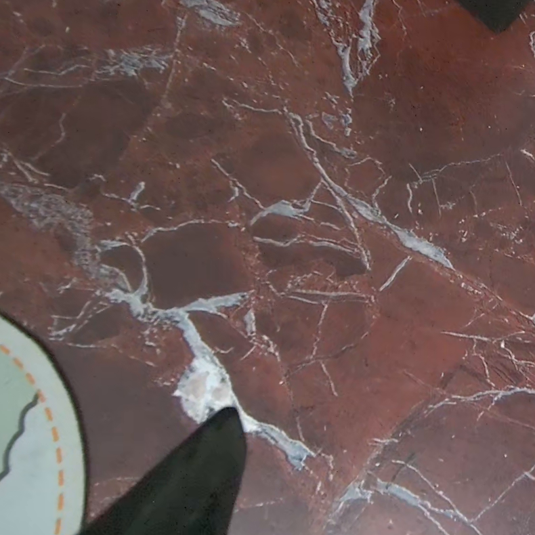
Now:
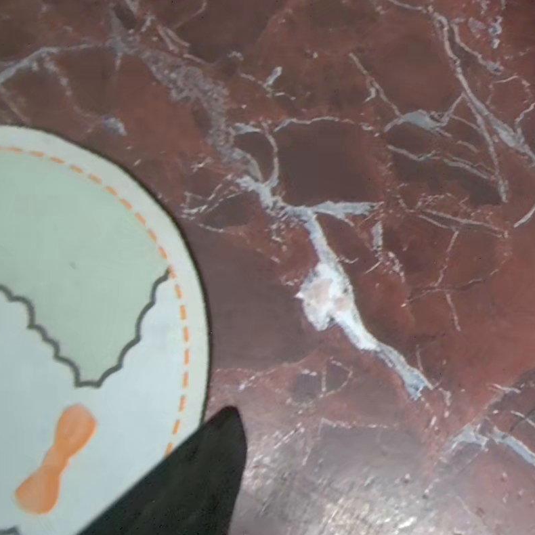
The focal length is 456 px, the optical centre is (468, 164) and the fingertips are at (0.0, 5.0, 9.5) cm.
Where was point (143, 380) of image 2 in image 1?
[13, 511]
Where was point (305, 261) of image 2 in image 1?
[180, 359]
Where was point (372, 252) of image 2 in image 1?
[247, 338]
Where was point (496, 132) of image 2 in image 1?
[355, 209]
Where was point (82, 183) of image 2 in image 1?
out of view
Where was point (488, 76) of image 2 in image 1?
[344, 161]
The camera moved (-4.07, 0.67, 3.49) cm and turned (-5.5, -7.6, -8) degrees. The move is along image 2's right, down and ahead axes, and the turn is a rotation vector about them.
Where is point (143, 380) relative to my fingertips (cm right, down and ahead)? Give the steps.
Same point in image 1: (13, 511)
Lens distortion: small
With the camera's turn undone = (13, 511) rotated by (5.5, 7.6, 8) degrees = (107, 363)
Parallax in x = 107 - 143 = -36 px
Pixels from centre = 107 - 468 = -361 px
Depth = (focal length * move right - pixels from centre * move ahead) / parallax = (456 * (-4.07) - (-361) * 3.49) / (-36) = (-1855.92 - (-1259.89)) / (-36) = -596.03 / (-36) = 16.6 cm
Right of the camera ~ -11.9 cm
Down from the camera ~ 7.4 cm
Offset = (right, down, depth) - fingertips = (-11.9, 7.4, 16.6) - (0.0, 5.0, 9.5) = (-11.9, 2.4, 7.1) cm
Would closing now pinch that exact spot? no
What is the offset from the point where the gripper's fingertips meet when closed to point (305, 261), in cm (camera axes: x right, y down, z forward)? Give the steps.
Same point in image 1: (180, 359)
Lens distortion: small
With the camera's turn undone = (180, 359) rotated by (5.5, 7.6, 8) degrees = (247, 264)
Parallax in x = 247 - 305 = -58 px
Pixels from centre = 247 - 468 = -221 px
Depth = (focal length * move right - pixels from centre * move ahead) / parallax = (456 * (-4.07) - (-221) * 3.49) / (-58) = (-1855.92 - (-771.29)) / (-58) = -1084.63 / (-58) = 18.7 cm
Right of the camera ~ -6.7 cm
Down from the camera ~ 3.7 cm
Offset = (right, down, depth) - fingertips = (-6.7, 3.7, 18.7) - (0.0, 5.0, 9.5) = (-6.7, -1.3, 9.2) cm
Would closing now pinch that exact spot? no
